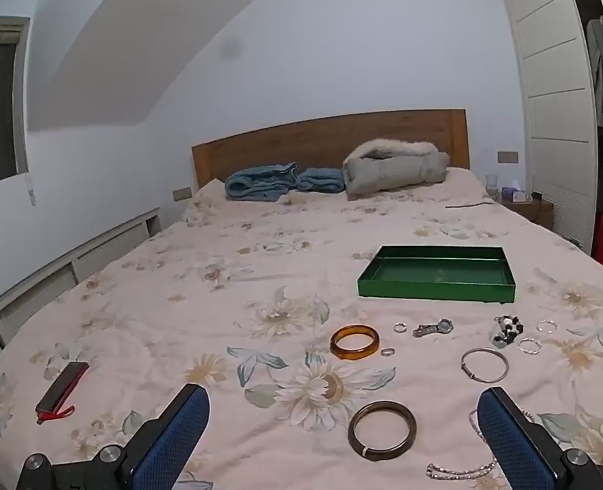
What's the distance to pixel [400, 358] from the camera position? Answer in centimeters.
about 39.7 cm

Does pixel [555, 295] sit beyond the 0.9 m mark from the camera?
no

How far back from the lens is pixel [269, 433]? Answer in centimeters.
about 31.2 cm

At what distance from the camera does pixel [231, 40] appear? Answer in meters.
about 1.900 m

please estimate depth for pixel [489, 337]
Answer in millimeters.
about 394 mm

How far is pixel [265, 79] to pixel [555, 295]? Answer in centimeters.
about 206.6 cm

